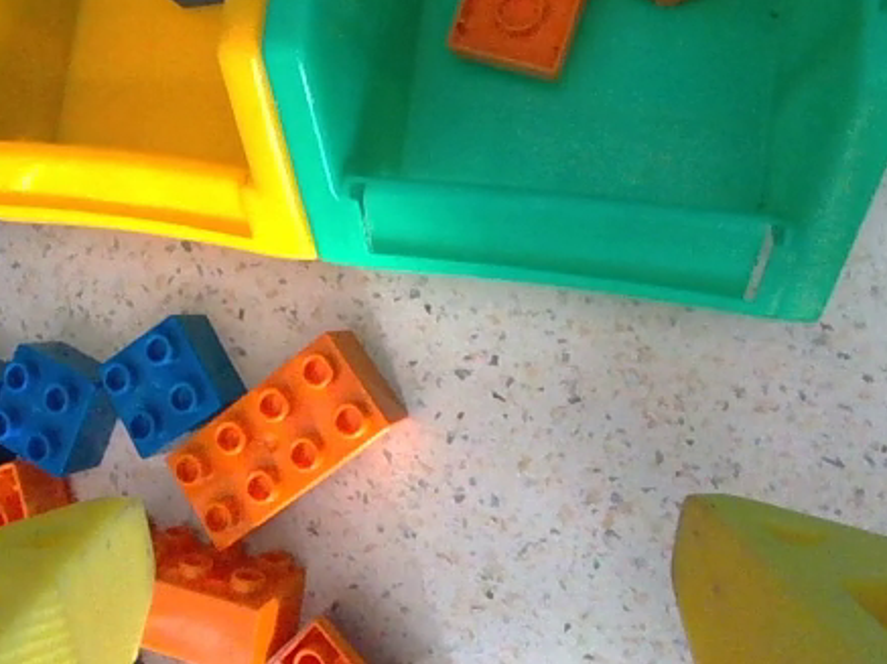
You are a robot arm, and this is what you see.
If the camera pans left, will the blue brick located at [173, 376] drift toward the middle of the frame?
yes
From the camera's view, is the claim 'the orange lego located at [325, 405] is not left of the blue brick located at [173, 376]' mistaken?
no
